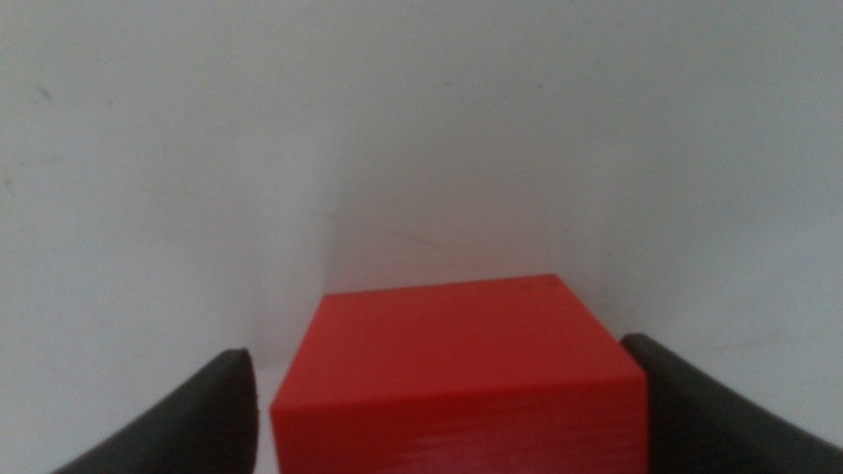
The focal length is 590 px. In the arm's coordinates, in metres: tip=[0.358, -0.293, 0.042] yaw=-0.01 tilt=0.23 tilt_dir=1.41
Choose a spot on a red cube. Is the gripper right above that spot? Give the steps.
Red cube: at (453, 375)
Going straight down, the gripper lands at: (446, 383)
Error right in the picture ≈ -0.001 m
Error up in the picture ≈ 0.013 m
Picture right, in the arm's axes = (cos(yaw), sin(yaw)) = (cos(-0.01), sin(-0.01)) = (1.000, -0.010)
Picture up, in the arm's axes = (-sin(yaw), cos(yaw)) = (0.010, 1.000)
Move = error right × picture right + error up × picture up = -0.001 × (1.000, -0.010) + 0.013 × (0.010, 1.000) = (-0.001, 0.013) m
New position = tip + move = (0.358, -0.293) + (-0.001, 0.013) = (0.357, -0.280) m
Length of the move = √((-0.001)² + 0.013²) = 0.013 m
Lined up (within 0.02 m)? 0.013 < 0.02, so yes
